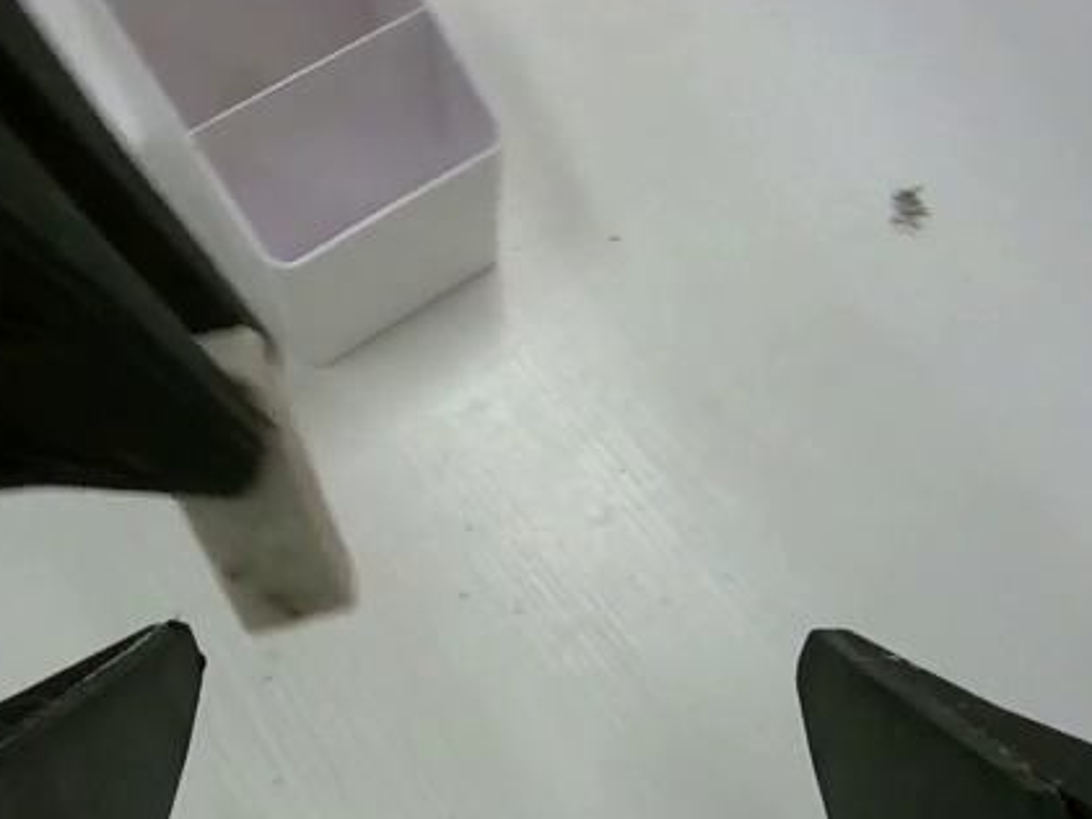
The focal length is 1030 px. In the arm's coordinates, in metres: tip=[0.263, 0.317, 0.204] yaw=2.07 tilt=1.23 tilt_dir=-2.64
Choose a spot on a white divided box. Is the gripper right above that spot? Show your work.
White divided box: pixel (250, 32)
Spot straight below the gripper: (494, 795)
Offset right in the picture ≈ -0.087 m
Offset up in the picture ≈ 0.254 m
Picture right, in the arm's axes = (cos(yaw), sin(yaw)) = (cos(2.07), sin(2.07)) = (-0.479, 0.878)
Picture up, in the arm's axes = (-sin(yaw), cos(yaw)) = (-0.878, -0.479)
Move = offset right × picture right + offset up × picture up = -0.087 × (-0.479, 0.878) + 0.254 × (-0.878, -0.479) = (-0.181, -0.198) m
Target = tip + move = (0.263, 0.317) + (-0.181, -0.198) = (0.082, 0.119) m
Length of the move = √((-0.181)² + (-0.198)²) = 0.268 m
Lined up (within 0.02 m)? 0.268 ≥ 0.02, so no
